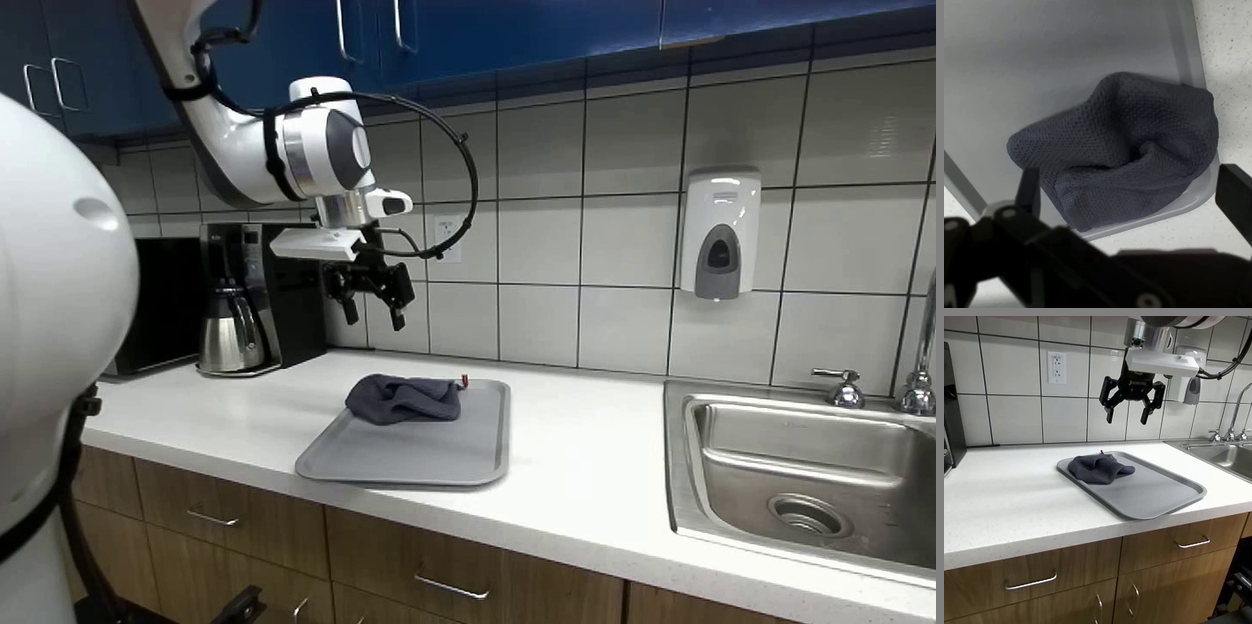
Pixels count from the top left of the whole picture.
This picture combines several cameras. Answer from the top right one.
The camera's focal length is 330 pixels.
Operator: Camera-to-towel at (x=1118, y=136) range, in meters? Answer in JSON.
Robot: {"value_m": 0.340}
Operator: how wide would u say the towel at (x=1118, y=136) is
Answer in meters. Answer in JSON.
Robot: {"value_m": 0.209}
